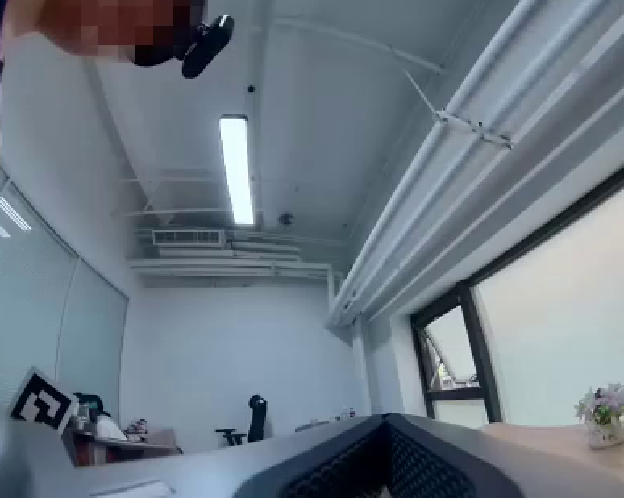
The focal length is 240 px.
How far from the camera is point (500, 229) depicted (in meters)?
1.071

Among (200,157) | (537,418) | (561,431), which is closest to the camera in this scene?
(561,431)

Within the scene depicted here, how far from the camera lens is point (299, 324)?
333.7cm

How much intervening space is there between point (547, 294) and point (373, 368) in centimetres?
234.0

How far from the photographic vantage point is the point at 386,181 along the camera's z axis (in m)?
2.501

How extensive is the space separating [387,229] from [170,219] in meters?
3.013

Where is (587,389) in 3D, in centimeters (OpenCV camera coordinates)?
(135.9, 67.7, 57.7)

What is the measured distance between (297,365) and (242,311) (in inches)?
41.06

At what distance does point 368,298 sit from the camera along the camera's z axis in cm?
244.7

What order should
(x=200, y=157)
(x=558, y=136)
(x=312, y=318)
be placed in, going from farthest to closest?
(x=312, y=318), (x=200, y=157), (x=558, y=136)

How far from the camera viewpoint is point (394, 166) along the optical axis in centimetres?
233.5

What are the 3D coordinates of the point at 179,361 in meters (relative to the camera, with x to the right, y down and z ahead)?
(-1.796, 1.357, 2.983)

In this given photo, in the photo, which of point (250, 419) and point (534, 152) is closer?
point (534, 152)

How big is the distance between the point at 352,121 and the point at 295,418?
11.030 feet

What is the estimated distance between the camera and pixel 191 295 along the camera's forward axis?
3460 mm

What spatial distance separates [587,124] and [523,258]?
0.905 meters

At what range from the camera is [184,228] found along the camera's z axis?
10.027 ft

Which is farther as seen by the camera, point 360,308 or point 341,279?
point 341,279

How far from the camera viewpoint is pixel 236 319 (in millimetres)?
3320

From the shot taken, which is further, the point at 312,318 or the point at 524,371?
the point at 312,318

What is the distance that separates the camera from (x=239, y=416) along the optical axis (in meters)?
2.665

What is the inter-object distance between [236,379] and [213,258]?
1543mm

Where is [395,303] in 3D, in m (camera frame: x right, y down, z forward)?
(0.836, 0.550, 2.333)
